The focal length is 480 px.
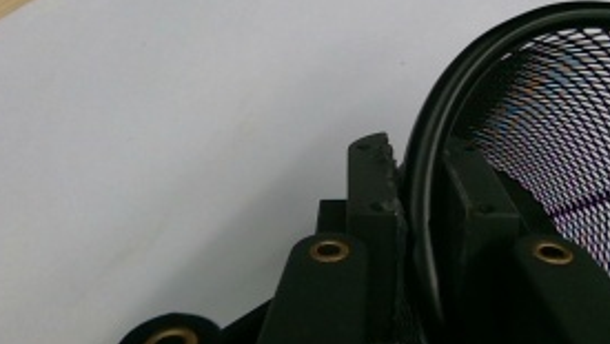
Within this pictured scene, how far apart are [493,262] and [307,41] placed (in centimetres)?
22.3

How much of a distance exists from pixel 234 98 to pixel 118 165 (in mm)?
65

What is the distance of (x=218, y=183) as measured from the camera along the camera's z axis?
244 mm

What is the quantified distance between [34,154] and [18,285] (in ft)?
0.20

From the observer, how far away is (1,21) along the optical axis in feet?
0.92

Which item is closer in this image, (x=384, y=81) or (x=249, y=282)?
(x=249, y=282)

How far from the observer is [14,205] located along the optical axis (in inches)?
9.47

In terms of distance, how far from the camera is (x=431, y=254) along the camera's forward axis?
0.277 feet

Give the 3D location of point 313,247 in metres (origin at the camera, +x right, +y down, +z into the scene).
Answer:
(0.002, 0.011, 0.075)

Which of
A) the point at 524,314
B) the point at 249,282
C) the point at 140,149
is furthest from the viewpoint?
the point at 140,149

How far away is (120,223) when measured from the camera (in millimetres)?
237

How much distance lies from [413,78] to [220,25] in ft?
0.38

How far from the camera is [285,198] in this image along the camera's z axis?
24.1cm

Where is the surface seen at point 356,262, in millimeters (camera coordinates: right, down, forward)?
(8, 13, 70)

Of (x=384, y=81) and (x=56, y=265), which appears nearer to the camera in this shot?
(x=56, y=265)

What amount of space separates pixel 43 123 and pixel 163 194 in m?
0.07

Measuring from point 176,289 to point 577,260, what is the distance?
0.622 feet

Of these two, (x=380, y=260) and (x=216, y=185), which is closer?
(x=380, y=260)

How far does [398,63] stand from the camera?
0.27m

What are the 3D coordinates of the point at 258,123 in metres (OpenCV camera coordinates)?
(-0.024, -0.026, 0.257)

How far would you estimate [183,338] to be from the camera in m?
0.07

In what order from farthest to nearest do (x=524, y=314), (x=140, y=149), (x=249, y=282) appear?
1. (x=140, y=149)
2. (x=249, y=282)
3. (x=524, y=314)

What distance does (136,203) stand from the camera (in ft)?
0.79
